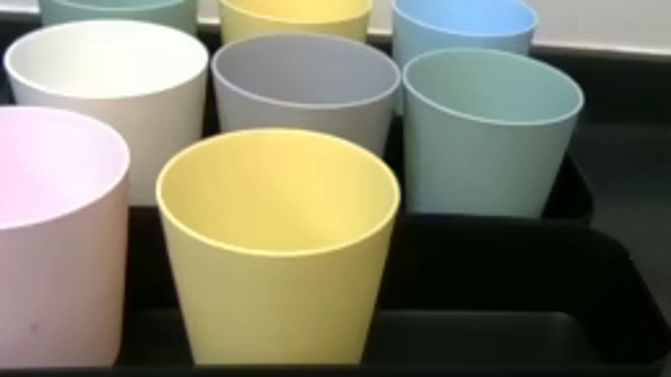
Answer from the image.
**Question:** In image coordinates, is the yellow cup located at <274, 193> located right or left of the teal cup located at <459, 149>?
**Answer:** Left

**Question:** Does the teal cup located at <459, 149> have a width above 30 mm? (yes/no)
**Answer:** Yes

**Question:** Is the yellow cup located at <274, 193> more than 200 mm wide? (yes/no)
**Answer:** No

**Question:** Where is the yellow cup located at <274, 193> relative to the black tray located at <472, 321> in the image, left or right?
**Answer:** Left

